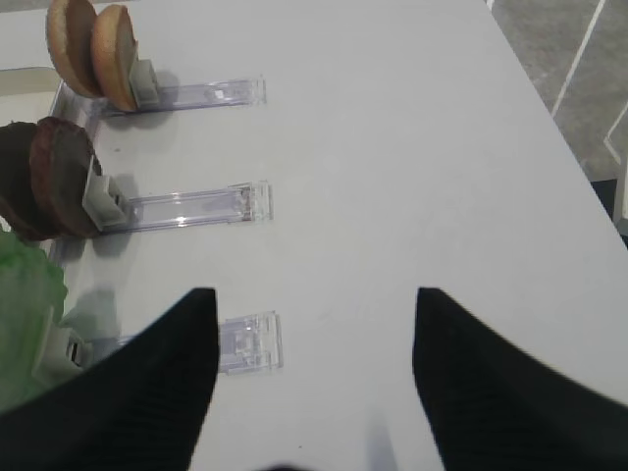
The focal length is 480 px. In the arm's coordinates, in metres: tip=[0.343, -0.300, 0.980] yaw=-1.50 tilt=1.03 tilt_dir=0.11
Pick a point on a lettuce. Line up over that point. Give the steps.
Lettuce: at (26, 304)
Going straight down, the gripper lands at: (333, 465)
Offset right in the image ≈ -0.153 m
Offset up in the image ≈ 0.061 m
Image right, in the arm's axes = (cos(yaw), sin(yaw)) = (cos(-1.50), sin(-1.50)) = (0.071, -0.997)
Image up, in the arm's axes = (-sin(yaw), cos(yaw)) = (0.997, 0.071)
Move = offset right × image right + offset up × image up = -0.153 × (0.071, -0.997) + 0.061 × (0.997, 0.071) = (0.050, 0.157) m
Target = tip + move = (0.343, -0.300) + (0.050, 0.157) = (0.393, -0.143) m
Length of the move = √(0.050² + 0.157²) = 0.165 m
Lined up before the move (within 0.02 m)? 0.165 ≥ 0.02, so no
